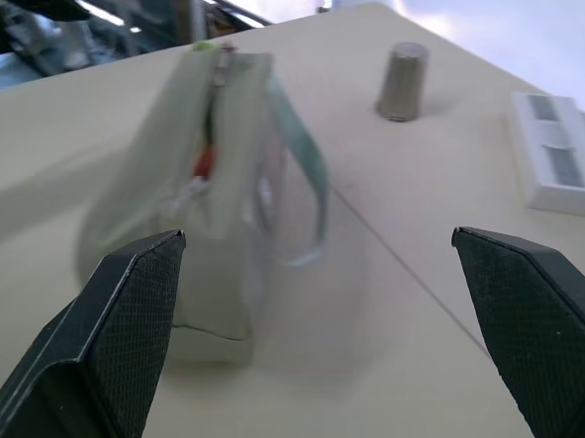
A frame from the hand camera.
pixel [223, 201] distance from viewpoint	228 mm.
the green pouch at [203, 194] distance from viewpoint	232 mm.
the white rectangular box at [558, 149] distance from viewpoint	437 mm.
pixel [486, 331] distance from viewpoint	88 mm.
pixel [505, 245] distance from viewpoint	83 mm.
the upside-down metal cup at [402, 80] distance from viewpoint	492 mm.
